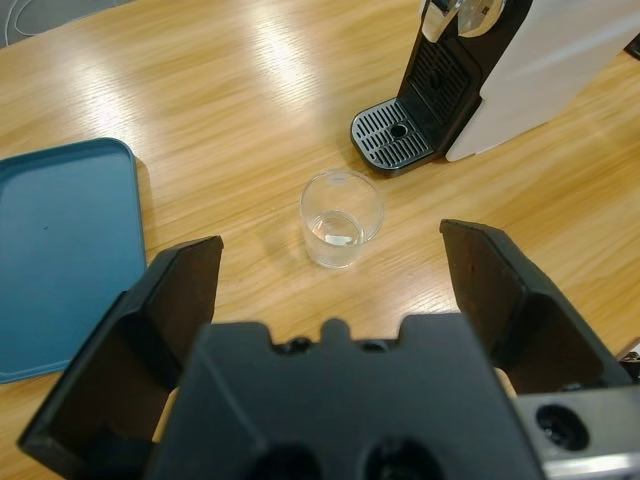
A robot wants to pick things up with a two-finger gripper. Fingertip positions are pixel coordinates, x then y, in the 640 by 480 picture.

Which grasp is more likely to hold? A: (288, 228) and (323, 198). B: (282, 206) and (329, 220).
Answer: B

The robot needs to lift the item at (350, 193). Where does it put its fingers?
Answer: [[298, 196], [388, 230]]

